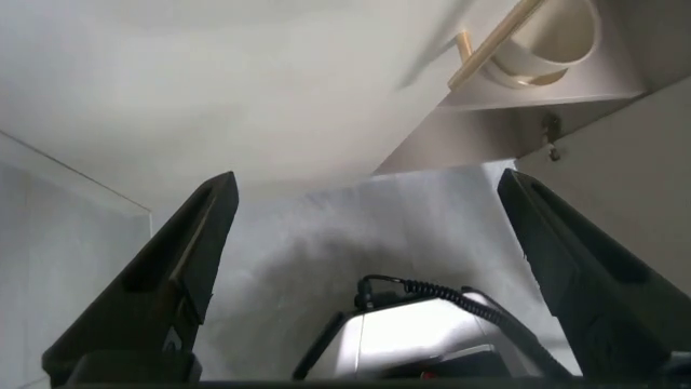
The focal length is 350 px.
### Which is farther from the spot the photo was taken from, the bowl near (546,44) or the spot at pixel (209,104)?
The bowl near (546,44).

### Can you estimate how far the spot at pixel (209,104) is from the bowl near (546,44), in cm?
46.4 cm.

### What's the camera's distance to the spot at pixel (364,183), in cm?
83.1 cm.

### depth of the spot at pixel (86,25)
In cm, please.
18.0 cm.

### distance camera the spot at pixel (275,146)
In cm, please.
41.0 cm.

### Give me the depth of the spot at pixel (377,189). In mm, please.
835 mm.

